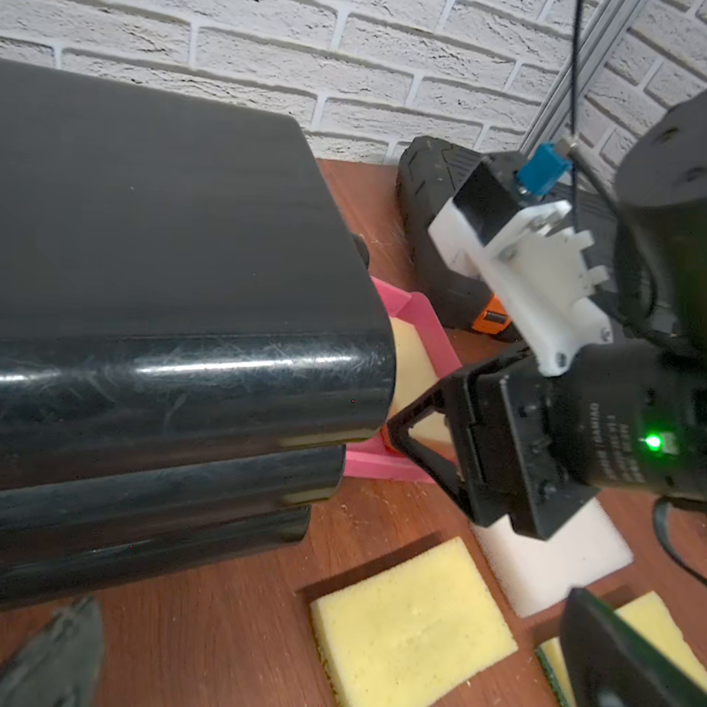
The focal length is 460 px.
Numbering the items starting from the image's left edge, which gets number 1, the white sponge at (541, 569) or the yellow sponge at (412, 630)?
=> the yellow sponge
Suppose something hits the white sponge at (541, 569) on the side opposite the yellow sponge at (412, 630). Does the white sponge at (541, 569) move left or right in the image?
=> left
